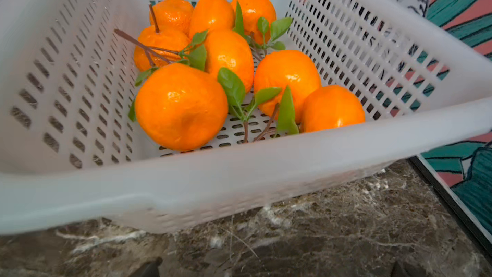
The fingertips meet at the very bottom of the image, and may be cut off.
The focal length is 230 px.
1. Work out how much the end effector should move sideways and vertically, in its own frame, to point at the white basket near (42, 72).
It's 10.6 cm left and 6.7 cm up in the gripper's frame.
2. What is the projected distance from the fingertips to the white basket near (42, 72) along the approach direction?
4.2 cm forward.
